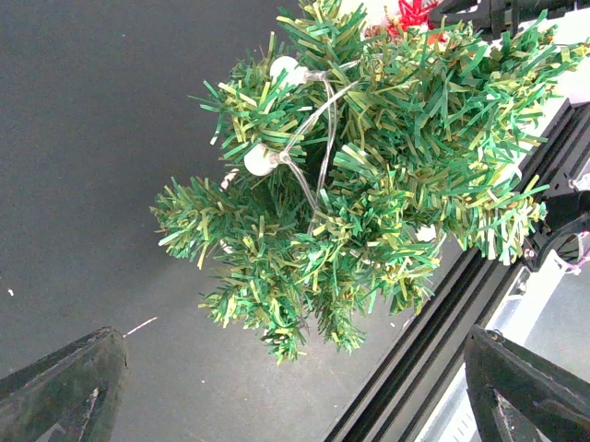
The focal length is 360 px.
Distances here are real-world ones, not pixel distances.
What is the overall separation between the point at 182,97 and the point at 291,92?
242mm

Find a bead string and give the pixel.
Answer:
[261, 158]

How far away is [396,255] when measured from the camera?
14.0 centimetres

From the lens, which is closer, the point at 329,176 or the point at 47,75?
the point at 329,176

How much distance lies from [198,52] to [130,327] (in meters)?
0.288

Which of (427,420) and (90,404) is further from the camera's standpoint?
(427,420)

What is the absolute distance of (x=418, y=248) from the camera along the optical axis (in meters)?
0.137

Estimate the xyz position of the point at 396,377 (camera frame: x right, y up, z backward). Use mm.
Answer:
(121, -186, -435)

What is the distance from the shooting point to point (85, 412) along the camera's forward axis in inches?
3.18

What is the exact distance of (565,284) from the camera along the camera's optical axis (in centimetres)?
58.3

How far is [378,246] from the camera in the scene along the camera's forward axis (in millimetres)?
146

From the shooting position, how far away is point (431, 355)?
458 mm

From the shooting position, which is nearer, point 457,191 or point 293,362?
point 457,191

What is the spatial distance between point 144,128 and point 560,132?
0.722m

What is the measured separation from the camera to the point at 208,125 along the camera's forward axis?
38.0 cm

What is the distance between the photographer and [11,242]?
0.977 ft

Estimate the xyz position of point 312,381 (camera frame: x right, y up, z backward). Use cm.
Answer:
(1.8, -17.0, -38.7)

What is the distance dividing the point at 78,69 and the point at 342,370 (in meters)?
0.407
